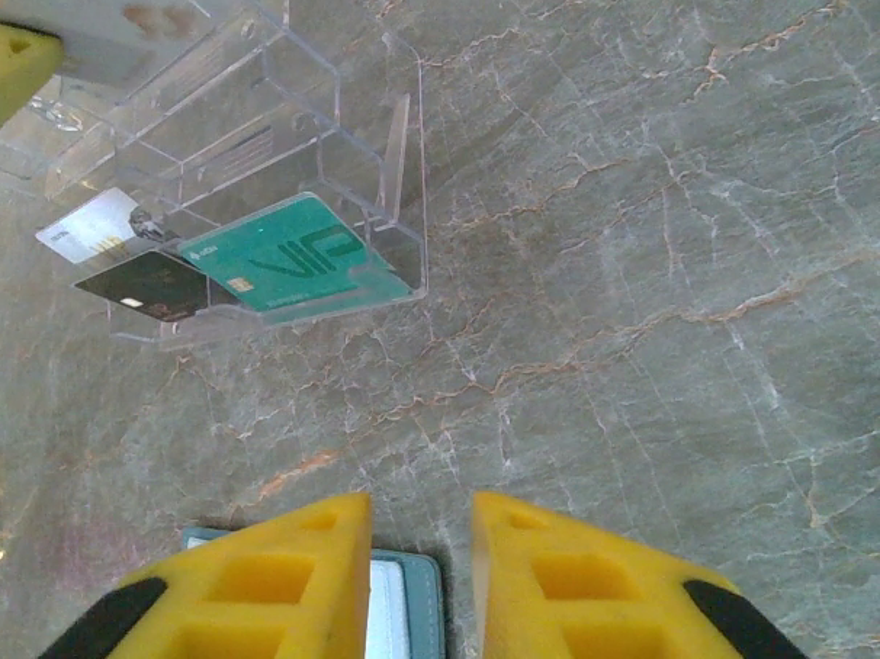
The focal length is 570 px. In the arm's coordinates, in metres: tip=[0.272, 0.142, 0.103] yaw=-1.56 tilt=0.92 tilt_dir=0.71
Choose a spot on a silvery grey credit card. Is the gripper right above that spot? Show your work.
Silvery grey credit card: pixel (96, 21)
Going straight down, the gripper lands at: (624, 477)
Offset right in the picture ≈ -0.128 m
Offset up in the picture ≈ 0.147 m
Picture right, in the arm's axes = (cos(yaw), sin(yaw)) = (cos(-1.56), sin(-1.56)) = (0.011, -1.000)
Picture up, in the arm's axes = (-sin(yaw), cos(yaw)) = (1.000, 0.011)
Move = offset right × picture right + offset up × picture up = -0.128 × (0.011, -1.000) + 0.147 × (1.000, 0.011) = (0.146, 0.130) m
Goal = tip + move = (0.272, 0.142) + (0.146, 0.130) = (0.418, 0.272) m
Distance to move = √(0.146² + 0.130²) = 0.195 m
Lined up (within 0.02 m)? 0.195 ≥ 0.02, so no
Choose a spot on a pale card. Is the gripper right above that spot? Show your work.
Pale card: pixel (82, 227)
Going straight down, the gripper lands at: (624, 477)
Offset right in the picture ≈ -0.218 m
Offset up in the picture ≈ 0.103 m
Picture right, in the arm's axes = (cos(yaw), sin(yaw)) = (cos(-1.56), sin(-1.56)) = (0.011, -1.000)
Picture up, in the arm's axes = (-sin(yaw), cos(yaw)) = (1.000, 0.011)
Move = offset right × picture right + offset up × picture up = -0.218 × (0.011, -1.000) + 0.103 × (1.000, 0.011) = (0.101, 0.219) m
Goal = tip + move = (0.272, 0.142) + (0.101, 0.219) = (0.373, 0.361) m
Distance to move = √(0.101² + 0.219²) = 0.241 m
Lined up (within 0.02 m)? 0.241 ≥ 0.02, so no
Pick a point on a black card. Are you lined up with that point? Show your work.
Black card: pixel (147, 283)
Going straight down, the gripper lands at: (624, 477)
Offset right in the picture ≈ -0.209 m
Offset up in the picture ≈ 0.080 m
Picture right, in the arm's axes = (cos(yaw), sin(yaw)) = (cos(-1.56), sin(-1.56)) = (0.011, -1.000)
Picture up, in the arm's axes = (-sin(yaw), cos(yaw)) = (1.000, 0.011)
Move = offset right × picture right + offset up × picture up = -0.209 × (0.011, -1.000) + 0.080 × (1.000, 0.011) = (0.078, 0.210) m
Goal = tip + move = (0.272, 0.142) + (0.078, 0.210) = (0.350, 0.352) m
Distance to move = √(0.078² + 0.210²) = 0.224 m
Lined up (within 0.02 m)? 0.224 ≥ 0.02, so no
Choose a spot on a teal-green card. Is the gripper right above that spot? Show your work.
Teal-green card: pixel (292, 260)
Going straight down, the gripper lands at: (624, 477)
Offset right in the picture ≈ -0.106 m
Offset up in the picture ≈ 0.074 m
Picture right, in the arm's axes = (cos(yaw), sin(yaw)) = (cos(-1.56), sin(-1.56)) = (0.011, -1.000)
Picture up, in the arm's axes = (-sin(yaw), cos(yaw)) = (1.000, 0.011)
Move = offset right × picture right + offset up × picture up = -0.106 × (0.011, -1.000) + 0.074 × (1.000, 0.011) = (0.073, 0.107) m
Goal = tip + move = (0.272, 0.142) + (0.073, 0.107) = (0.345, 0.249) m
Distance to move = √(0.073² + 0.107²) = 0.130 m
Lined up (within 0.02 m)? 0.130 ≥ 0.02, so no
